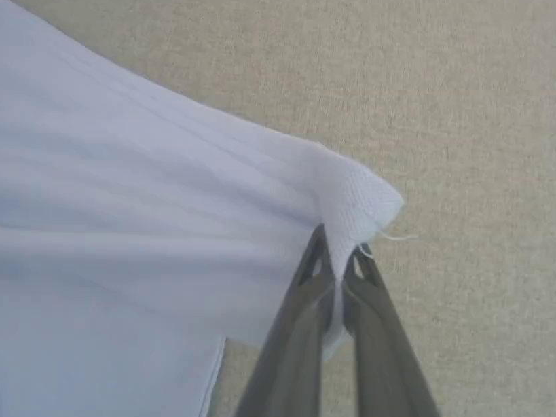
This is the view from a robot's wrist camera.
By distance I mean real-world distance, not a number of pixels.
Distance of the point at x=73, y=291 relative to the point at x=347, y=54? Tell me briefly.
Approximately 8.4 in.
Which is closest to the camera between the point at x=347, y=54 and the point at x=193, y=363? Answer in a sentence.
Pretty sure it's the point at x=193, y=363.
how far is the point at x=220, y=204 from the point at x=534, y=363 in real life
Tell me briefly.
Roughly 7.9 in in a straight line.
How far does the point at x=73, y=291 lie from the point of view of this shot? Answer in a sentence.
I'd say 7.5 in.
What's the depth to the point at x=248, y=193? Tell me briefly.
Maybe 7.2 in.
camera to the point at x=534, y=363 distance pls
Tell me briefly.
Roughly 6.8 in.
